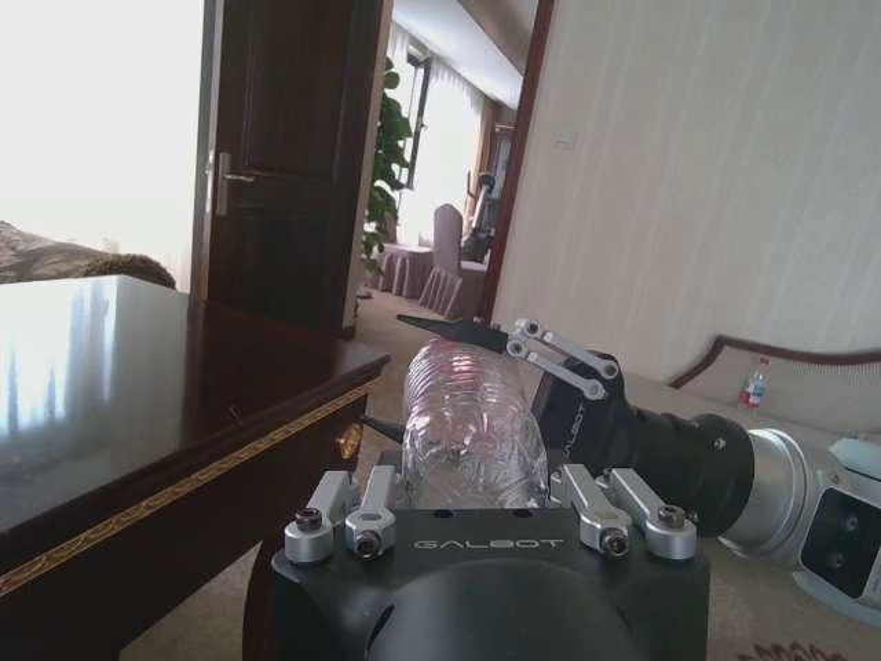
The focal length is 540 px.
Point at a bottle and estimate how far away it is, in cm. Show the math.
Pixel: (753, 389)
Endpoints: (746, 408), (766, 358)
Span in pixels = sqrt((766 - 746)**2 + (408 - 358)**2) = 54 px
Real span ~ 20.2 cm
Depth = focal length * real span / span in pixels = 540 * 20.2 / 54 = 202.0 cm
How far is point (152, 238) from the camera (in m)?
2.199
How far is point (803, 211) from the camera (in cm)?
188.8
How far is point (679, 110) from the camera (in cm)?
199.8
